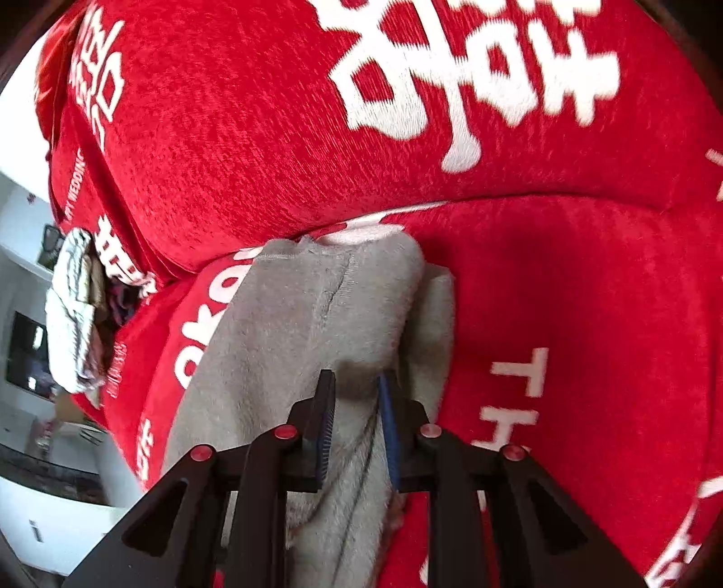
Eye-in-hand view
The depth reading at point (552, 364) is 131 mm.
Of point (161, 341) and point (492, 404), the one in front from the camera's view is point (492, 404).
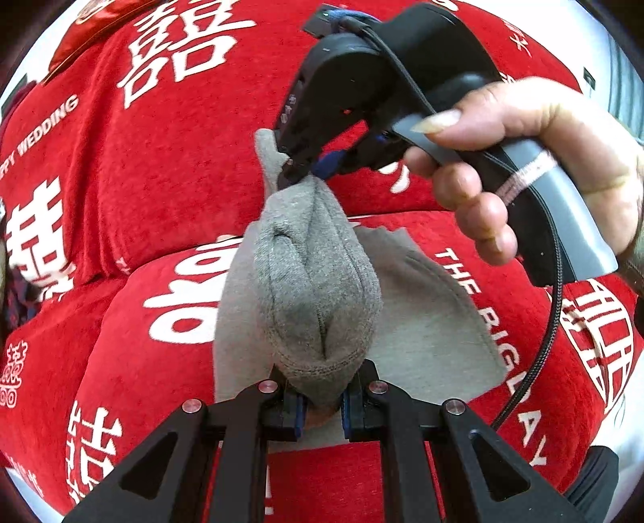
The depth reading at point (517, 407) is 166 mm.
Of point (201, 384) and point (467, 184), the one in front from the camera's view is point (467, 184).
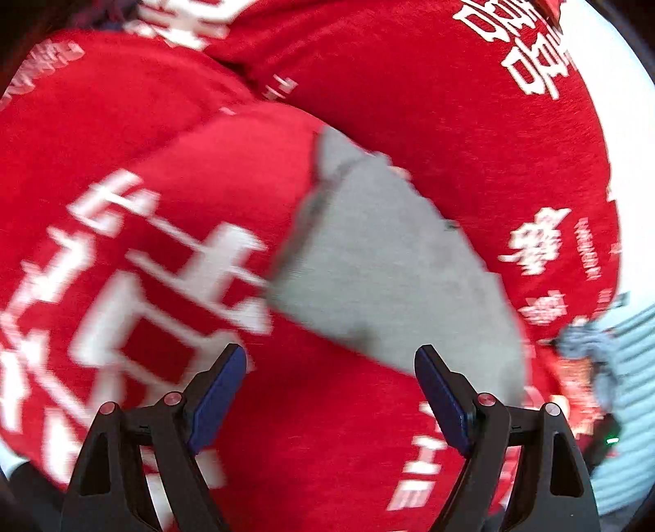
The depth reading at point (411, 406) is 161 mm.
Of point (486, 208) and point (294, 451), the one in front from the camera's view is point (294, 451).
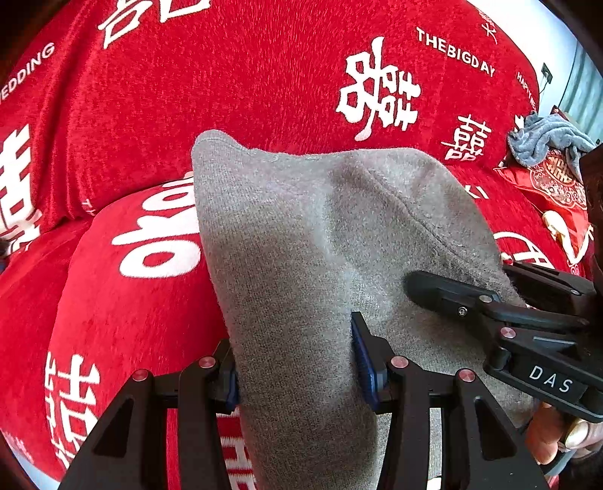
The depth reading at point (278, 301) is 101 mm.
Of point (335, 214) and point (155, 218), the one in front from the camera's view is point (335, 214).
